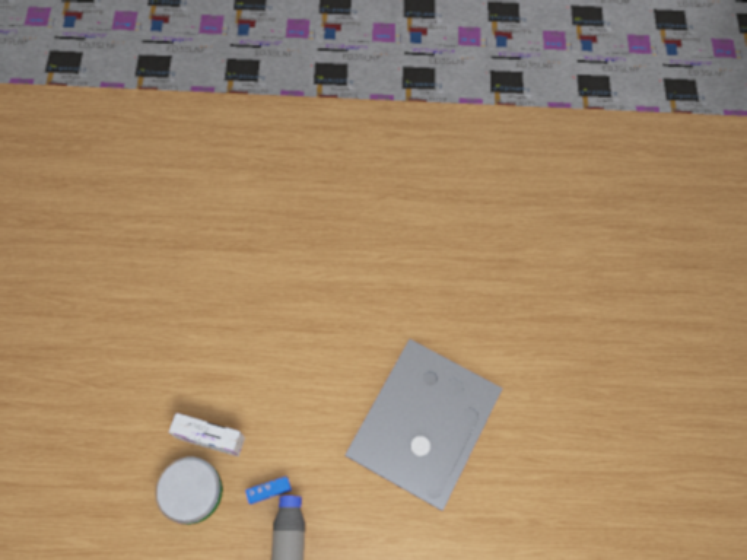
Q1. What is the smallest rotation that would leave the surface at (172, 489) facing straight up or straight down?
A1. 0°

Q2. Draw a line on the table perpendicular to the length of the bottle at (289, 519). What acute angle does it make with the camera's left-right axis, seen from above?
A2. 4°

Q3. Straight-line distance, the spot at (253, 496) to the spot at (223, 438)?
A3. 87mm

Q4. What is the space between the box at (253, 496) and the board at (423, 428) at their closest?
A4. 83mm

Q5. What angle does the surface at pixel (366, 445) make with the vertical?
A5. 90°

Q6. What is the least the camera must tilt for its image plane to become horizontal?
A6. 21°

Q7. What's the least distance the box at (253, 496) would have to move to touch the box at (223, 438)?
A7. 49mm

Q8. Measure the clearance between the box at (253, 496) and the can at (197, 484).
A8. 32mm

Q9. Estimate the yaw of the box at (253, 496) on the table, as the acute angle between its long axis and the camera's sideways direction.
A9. 19°

